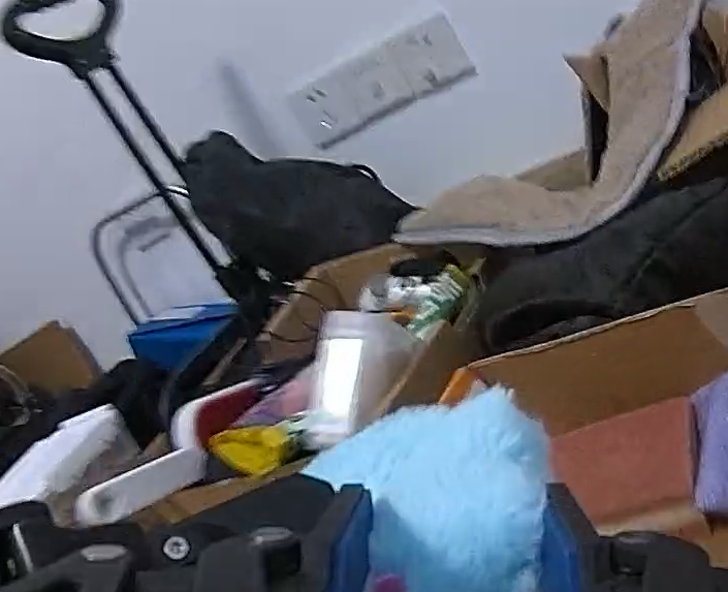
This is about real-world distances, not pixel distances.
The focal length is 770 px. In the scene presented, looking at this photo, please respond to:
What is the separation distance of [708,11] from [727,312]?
0.410 metres

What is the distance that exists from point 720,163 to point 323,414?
0.313m

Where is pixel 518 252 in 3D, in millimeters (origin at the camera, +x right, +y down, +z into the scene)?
(108, -31, 532)

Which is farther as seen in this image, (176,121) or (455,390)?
(176,121)

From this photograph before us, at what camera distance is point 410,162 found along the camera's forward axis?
1.026 m

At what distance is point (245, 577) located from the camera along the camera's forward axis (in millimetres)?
87

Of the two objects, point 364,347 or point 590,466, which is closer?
point 590,466

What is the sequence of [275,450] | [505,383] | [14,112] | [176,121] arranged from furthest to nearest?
[14,112]
[176,121]
[275,450]
[505,383]

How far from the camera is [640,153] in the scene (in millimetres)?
464

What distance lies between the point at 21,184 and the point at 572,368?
1.229 meters

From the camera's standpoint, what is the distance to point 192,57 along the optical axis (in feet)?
3.526

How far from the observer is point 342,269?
29.27 inches

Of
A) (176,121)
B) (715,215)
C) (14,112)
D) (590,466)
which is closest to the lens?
(590,466)

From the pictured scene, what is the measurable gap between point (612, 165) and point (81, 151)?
1.003m

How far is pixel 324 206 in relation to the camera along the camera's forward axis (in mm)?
851

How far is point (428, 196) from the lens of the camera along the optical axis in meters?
1.041

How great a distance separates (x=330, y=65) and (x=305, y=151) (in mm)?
136

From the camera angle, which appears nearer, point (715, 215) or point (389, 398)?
point (715, 215)

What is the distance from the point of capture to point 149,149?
1.102m

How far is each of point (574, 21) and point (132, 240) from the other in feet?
2.687

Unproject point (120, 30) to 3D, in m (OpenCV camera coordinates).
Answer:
(-0.382, -0.406, 1.097)

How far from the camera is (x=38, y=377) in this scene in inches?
59.72

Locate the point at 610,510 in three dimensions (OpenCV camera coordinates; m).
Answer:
(0.106, 0.093, 0.312)
